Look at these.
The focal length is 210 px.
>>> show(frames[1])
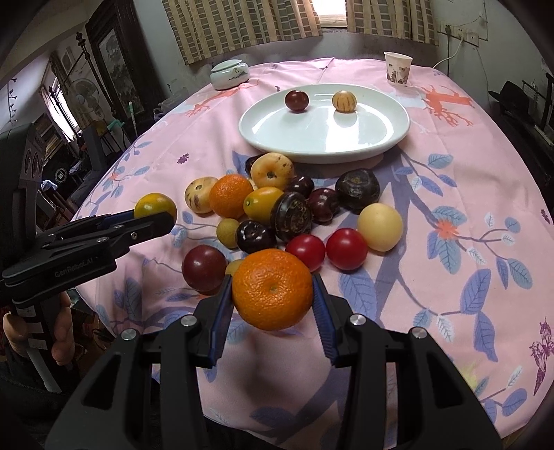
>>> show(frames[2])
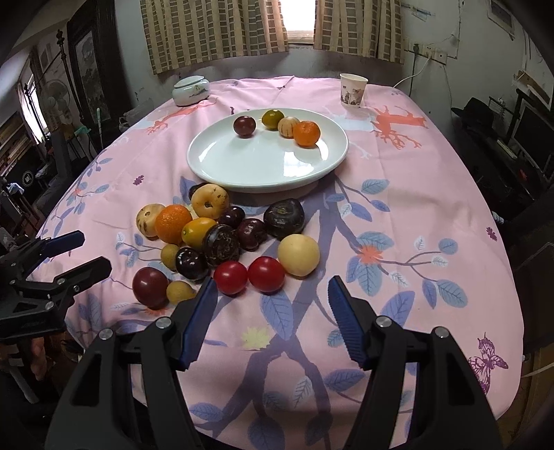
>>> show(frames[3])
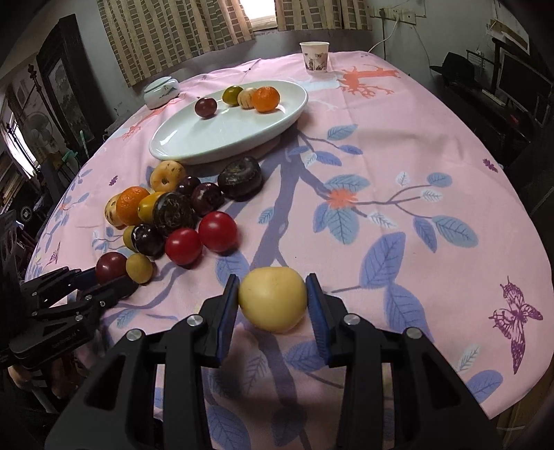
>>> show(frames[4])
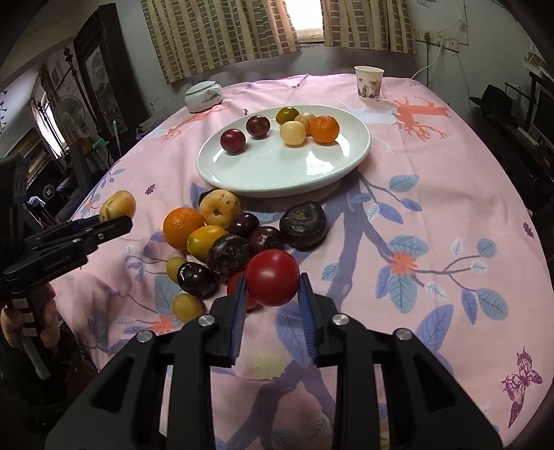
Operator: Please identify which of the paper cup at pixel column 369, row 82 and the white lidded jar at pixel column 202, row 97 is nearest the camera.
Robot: The paper cup
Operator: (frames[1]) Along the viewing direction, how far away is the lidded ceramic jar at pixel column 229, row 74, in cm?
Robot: About 53.9 cm
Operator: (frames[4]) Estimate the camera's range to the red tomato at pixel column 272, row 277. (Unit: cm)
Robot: About 10.6 cm
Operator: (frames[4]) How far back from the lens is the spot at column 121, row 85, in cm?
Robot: About 104.8 cm
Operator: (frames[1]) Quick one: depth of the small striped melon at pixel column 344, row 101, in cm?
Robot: About 28.7 cm
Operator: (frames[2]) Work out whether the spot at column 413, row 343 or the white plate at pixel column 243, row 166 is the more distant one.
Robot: The white plate at pixel column 243, row 166
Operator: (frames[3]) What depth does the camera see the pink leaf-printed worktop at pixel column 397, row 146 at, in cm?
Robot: About 20.2 cm
